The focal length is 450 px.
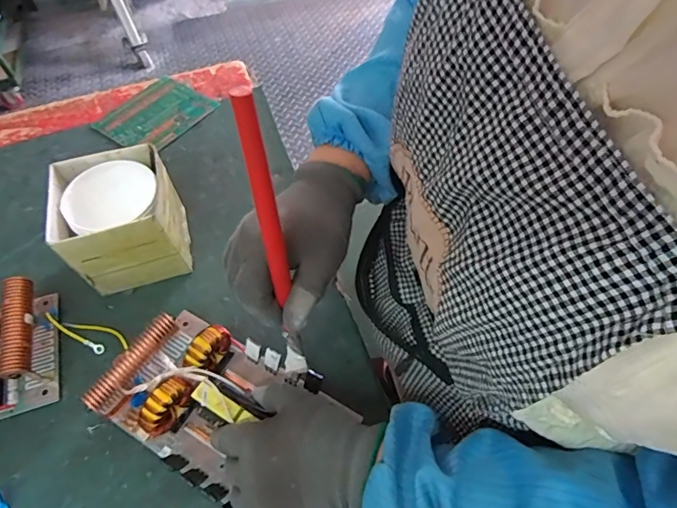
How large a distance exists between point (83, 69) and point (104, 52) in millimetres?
151

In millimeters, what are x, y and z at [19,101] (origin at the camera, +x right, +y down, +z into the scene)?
(-1558, -745, 2212)

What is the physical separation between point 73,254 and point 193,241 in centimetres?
13.9

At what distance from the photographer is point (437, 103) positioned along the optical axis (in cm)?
22.2

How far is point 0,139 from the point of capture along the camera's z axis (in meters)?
0.694

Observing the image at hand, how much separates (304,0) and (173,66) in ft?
2.576

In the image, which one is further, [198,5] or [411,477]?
[198,5]

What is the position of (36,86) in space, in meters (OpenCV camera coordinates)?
(-1.495, -0.829, 2.241)

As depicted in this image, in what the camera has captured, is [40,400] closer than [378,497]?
No

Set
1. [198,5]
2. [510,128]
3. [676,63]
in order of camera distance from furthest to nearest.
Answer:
[198,5]
[510,128]
[676,63]

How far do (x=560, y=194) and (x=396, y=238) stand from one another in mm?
222

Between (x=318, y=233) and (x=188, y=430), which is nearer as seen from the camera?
(x=318, y=233)

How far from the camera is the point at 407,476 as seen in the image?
0.952ft

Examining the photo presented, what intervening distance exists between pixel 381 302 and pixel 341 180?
0.374 ft

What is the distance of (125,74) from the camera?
7.197 ft

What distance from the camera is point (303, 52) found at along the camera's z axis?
210.6 cm

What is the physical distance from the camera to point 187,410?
44.1 centimetres

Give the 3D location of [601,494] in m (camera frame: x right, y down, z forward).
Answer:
(0.137, 0.125, 0.231)

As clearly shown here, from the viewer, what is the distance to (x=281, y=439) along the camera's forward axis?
328mm

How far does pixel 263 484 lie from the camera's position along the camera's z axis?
0.320m

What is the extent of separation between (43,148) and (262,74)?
1.487 m

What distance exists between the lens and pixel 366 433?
0.324 meters

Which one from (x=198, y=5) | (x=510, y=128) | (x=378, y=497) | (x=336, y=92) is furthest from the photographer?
(x=198, y=5)
